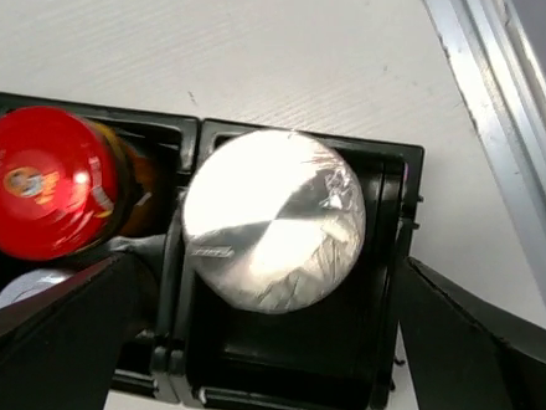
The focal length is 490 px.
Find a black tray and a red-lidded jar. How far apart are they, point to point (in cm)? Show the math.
Black tray: at (313, 365), depth ≈ 33.7 cm
Red-lidded jar: at (53, 183), depth ≈ 20.7 cm
Difference in the image plane ≈ 16.8 cm
Depth difference = 33.7 - 20.7 = 13.0 cm
Straight-line distance = √(difference in the image plane² + depth difference²) = √(16.8² + 13.0²) = 21.2 cm
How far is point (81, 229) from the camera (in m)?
0.207
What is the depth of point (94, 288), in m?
0.119
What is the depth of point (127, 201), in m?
0.233
